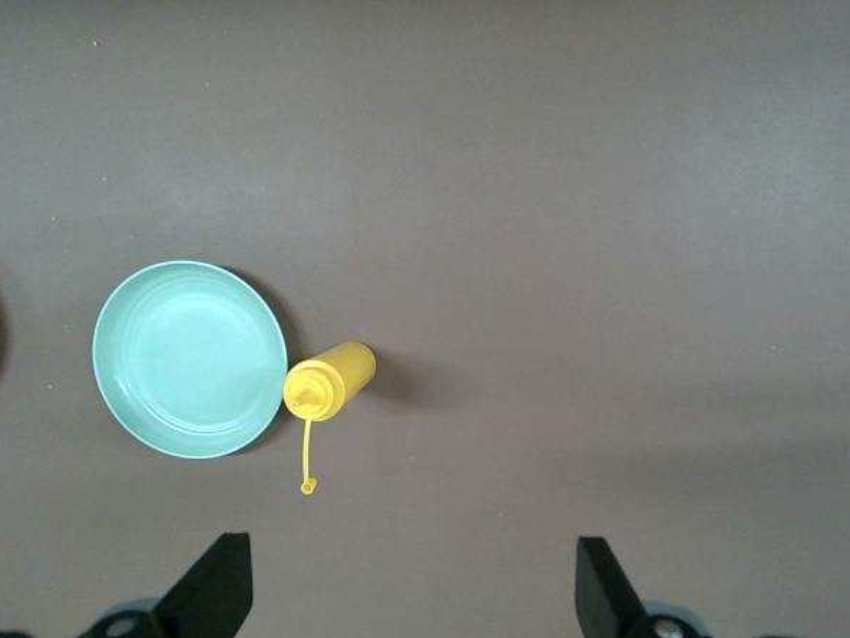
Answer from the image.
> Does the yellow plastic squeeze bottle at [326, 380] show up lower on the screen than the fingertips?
No.
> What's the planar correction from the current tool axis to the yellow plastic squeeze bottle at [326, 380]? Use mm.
Left 82 mm; up 6 mm.
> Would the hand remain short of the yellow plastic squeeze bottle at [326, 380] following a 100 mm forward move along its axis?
Yes.
